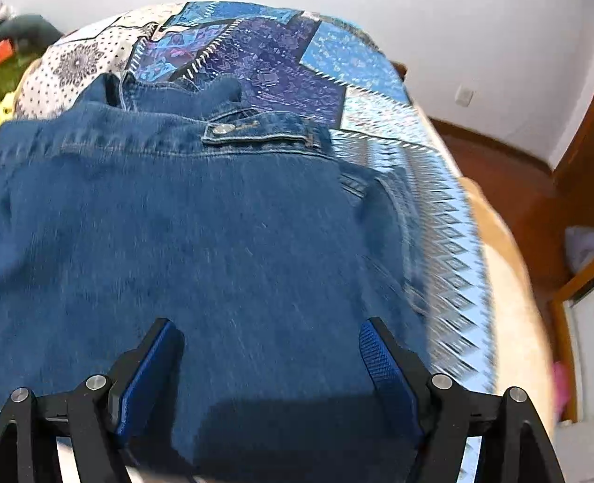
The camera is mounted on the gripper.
### What distance separates the patchwork bedspread at (275, 43) from the camera in meters? Tell me briefly.
0.368 metres, roughly.

### What distance separates the metal button at (221, 128) from the camera in meters? Tell me briefly.
0.191 metres, roughly.

### What distance separates the spot at (235, 71) from the camera in meters? Tell me briefly.
0.328 metres, roughly.

### What distance separates the spot at (230, 153) from the camera in meters? Tell me briefly.
0.181 metres, roughly.

### What distance separates the spot at (277, 121) from the camera in meters? Tell me briefly.
0.196 metres, roughly.

### What distance separates the spot at (100, 116) from the camera in meters? Tell me briefly.
0.161 metres, roughly.

### Determine the distance from the metal button at (221, 128) to the patchwork bedspread at (275, 43). I need it in meters. Tell me briefly.
Looks like 0.286 metres.

### So how far away from us is the spot at (257, 465) in this picture in meters? Tell me briefly.
Approximately 0.085 metres.

